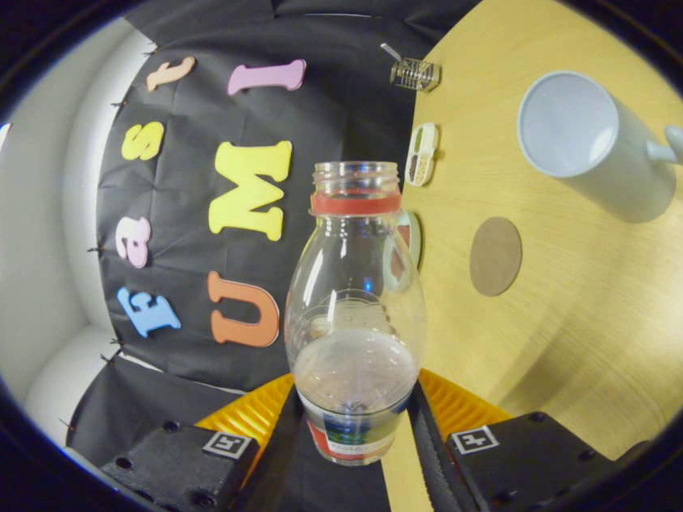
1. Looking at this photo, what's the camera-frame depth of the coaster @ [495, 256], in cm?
27.8 cm, roughly.
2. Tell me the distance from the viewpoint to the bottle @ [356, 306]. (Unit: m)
The camera is 0.087 m from the bottle @ [356, 306].
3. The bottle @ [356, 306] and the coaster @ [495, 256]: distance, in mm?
I get 262 mm.
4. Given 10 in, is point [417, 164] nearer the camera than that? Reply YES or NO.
NO
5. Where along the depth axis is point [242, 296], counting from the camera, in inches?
37.4 in.
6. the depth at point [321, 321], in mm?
It's about 90 mm away.
